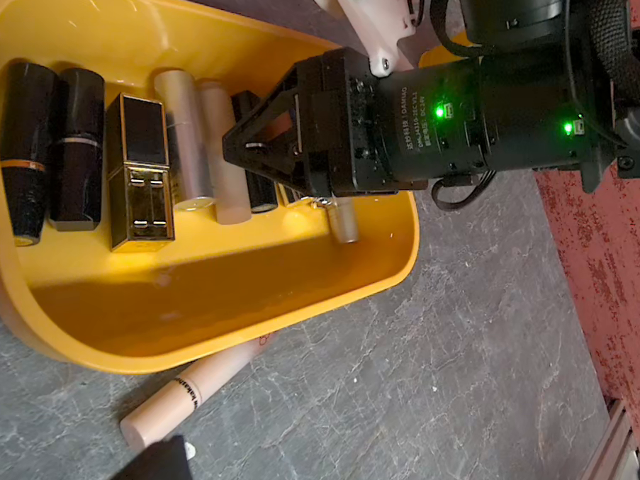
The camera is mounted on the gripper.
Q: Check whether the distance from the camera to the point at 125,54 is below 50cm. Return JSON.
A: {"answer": true}
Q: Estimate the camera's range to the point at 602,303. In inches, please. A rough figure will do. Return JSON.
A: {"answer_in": 28}
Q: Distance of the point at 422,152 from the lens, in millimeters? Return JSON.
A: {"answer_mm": 226}
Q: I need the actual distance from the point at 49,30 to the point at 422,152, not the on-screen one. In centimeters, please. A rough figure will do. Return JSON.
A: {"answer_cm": 18}
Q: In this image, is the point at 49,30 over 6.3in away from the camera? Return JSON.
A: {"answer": true}
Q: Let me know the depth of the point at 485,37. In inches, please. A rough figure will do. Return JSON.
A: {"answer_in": 7}
